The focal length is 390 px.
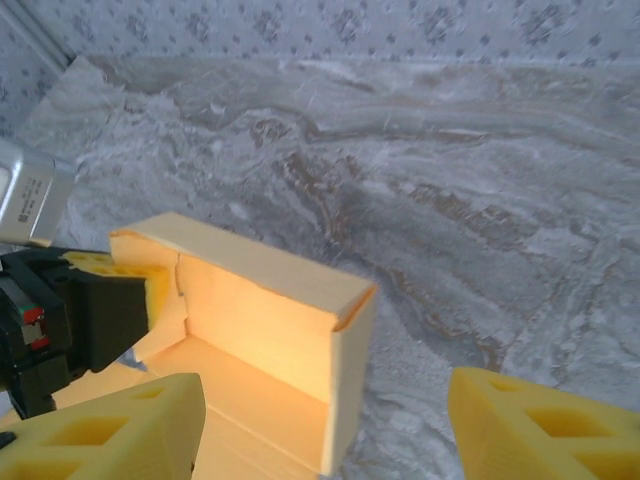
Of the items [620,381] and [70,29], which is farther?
[70,29]

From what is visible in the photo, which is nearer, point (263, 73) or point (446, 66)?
point (446, 66)

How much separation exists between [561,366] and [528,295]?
6.1cm

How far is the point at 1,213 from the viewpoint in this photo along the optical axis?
6.42 inches

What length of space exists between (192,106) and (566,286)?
0.503 meters

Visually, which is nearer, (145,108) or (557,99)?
(557,99)

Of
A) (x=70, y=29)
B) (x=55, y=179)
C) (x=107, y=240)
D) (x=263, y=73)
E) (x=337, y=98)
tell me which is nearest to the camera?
(x=55, y=179)

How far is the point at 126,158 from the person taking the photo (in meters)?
0.525

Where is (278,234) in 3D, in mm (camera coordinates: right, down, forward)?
(-46, -6, 416)

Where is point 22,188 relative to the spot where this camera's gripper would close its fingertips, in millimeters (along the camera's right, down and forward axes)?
(-129, -58, 72)

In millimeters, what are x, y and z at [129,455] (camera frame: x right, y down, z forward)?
(-30, 34, 61)

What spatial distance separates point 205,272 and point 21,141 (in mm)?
535

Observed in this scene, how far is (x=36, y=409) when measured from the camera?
0.579 feet

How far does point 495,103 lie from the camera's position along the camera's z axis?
1.451ft

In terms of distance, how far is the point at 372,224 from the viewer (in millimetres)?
399

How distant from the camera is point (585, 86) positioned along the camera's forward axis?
428mm

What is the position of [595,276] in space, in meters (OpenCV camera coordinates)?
(0.234, 0.031, 0.330)

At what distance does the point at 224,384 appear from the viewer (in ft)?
0.840

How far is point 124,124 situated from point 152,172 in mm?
121

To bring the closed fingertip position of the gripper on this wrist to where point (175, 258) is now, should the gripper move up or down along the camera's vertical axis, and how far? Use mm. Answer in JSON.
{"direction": "up", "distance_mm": 24}

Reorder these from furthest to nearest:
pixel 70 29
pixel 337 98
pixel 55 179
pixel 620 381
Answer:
1. pixel 70 29
2. pixel 337 98
3. pixel 620 381
4. pixel 55 179

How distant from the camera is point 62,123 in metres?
0.595

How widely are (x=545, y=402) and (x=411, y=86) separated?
470 millimetres

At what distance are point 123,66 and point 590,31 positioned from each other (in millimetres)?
660

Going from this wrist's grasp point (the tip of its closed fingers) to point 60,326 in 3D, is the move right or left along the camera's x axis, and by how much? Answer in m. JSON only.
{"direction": "left", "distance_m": 0.121}

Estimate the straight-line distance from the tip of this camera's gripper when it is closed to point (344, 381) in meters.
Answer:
0.102

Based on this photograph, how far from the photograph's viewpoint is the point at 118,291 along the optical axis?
213mm
